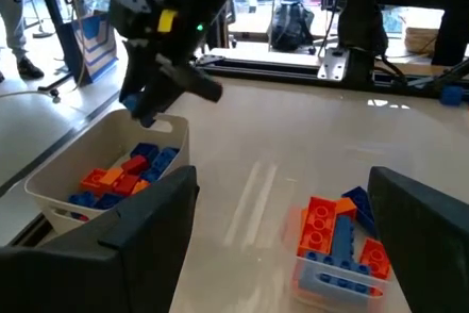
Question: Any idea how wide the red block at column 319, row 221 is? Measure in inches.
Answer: 1.2 inches.

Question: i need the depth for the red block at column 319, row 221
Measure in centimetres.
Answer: 37.3 centimetres.

